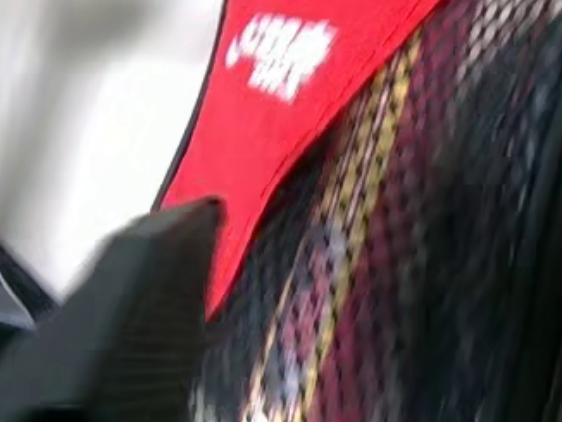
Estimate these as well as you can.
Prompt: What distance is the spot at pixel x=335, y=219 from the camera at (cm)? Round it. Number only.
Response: 11

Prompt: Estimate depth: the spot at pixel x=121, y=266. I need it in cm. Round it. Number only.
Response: 8

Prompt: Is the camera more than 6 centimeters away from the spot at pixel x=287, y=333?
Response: Yes.

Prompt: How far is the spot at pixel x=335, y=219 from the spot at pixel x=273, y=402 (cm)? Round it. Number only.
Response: 3

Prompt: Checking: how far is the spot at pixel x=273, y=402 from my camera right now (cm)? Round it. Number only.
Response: 11

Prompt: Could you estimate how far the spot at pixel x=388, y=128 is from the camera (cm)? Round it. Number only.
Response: 11

